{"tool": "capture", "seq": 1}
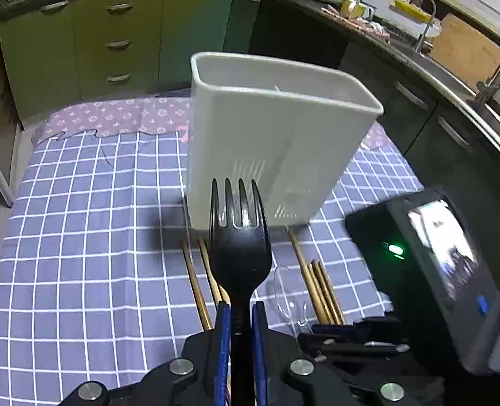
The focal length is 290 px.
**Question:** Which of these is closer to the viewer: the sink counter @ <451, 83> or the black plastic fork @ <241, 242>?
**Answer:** the black plastic fork

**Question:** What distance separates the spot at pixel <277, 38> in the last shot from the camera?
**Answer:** roughly 122.9 centimetres

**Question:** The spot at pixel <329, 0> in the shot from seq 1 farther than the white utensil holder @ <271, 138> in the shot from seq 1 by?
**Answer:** roughly 99.2 centimetres

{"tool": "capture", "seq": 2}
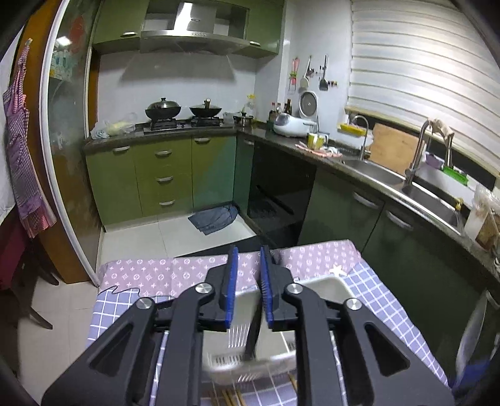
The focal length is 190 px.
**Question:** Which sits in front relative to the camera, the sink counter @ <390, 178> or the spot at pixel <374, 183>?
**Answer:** the spot at pixel <374, 183>

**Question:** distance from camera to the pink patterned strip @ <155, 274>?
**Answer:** roughly 33.2 centimetres

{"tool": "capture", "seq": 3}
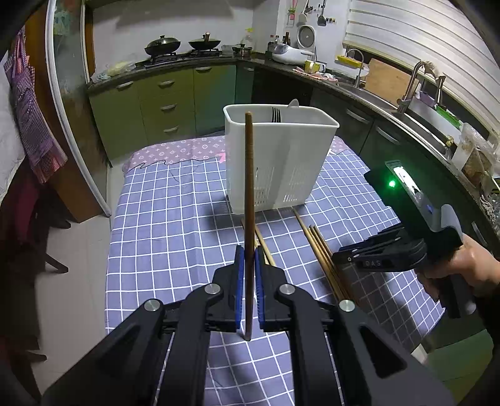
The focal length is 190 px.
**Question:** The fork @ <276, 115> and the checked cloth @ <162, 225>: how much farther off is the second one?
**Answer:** roughly 4.6 centimetres

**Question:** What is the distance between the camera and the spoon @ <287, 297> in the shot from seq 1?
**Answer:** roughly 26.2 centimetres

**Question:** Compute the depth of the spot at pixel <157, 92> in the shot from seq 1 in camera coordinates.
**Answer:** roughly 171.7 centimetres

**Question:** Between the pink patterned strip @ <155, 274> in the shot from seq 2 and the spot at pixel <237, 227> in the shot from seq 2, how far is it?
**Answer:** roughly 141.6 centimetres

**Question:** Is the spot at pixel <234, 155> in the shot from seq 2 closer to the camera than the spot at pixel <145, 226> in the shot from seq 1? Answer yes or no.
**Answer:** no

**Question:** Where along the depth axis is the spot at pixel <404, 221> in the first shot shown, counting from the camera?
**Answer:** roughly 10.4 centimetres

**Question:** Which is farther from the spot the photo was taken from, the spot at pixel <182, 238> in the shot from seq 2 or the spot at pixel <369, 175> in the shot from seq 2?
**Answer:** the spot at pixel <182, 238> in the shot from seq 2

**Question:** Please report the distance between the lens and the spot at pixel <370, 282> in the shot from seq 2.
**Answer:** roughly 34.3 centimetres

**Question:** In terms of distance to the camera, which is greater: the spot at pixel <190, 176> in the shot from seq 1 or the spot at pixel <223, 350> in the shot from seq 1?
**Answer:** the spot at pixel <190, 176> in the shot from seq 1

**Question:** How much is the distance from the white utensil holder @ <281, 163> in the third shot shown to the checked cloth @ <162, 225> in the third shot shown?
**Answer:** roughly 20.4 centimetres

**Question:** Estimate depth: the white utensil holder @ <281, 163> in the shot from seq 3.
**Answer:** roughly 24.3 centimetres

